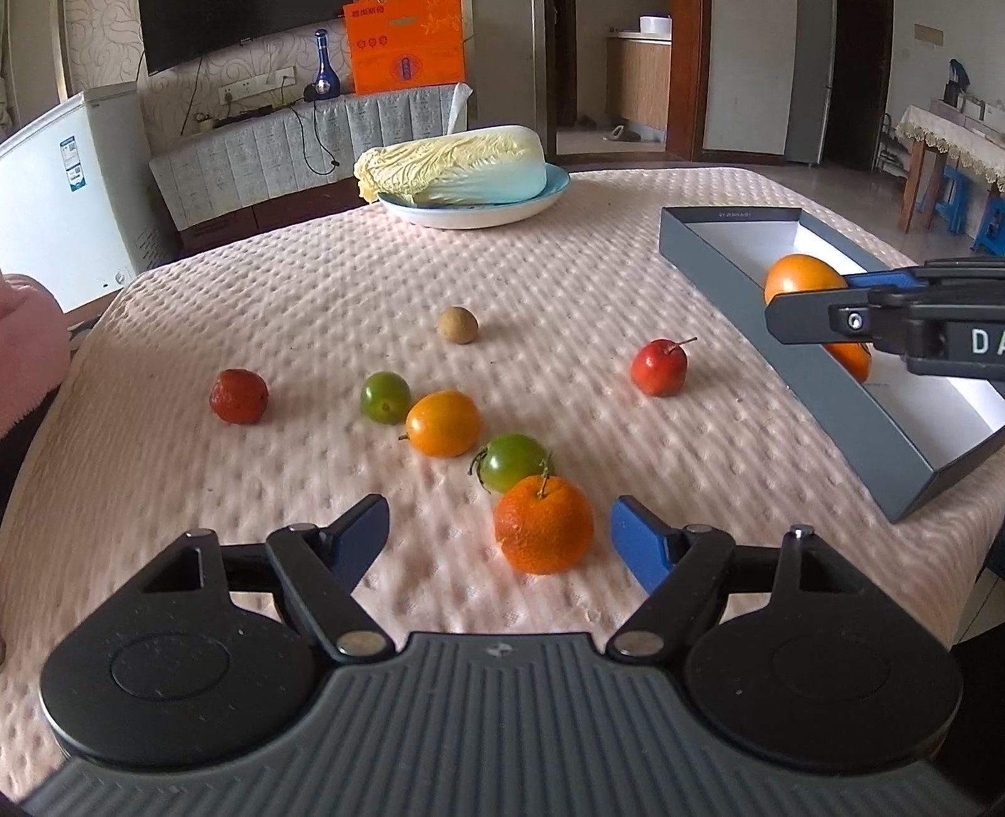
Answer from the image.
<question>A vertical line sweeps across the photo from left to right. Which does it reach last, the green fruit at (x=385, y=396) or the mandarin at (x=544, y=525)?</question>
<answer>the mandarin</answer>
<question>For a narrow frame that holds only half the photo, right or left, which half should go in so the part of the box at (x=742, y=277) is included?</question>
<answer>right</answer>
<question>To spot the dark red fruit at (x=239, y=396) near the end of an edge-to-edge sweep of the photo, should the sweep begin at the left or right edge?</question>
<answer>right</answer>
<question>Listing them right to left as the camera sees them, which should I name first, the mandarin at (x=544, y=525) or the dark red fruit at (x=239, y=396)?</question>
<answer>the mandarin</answer>
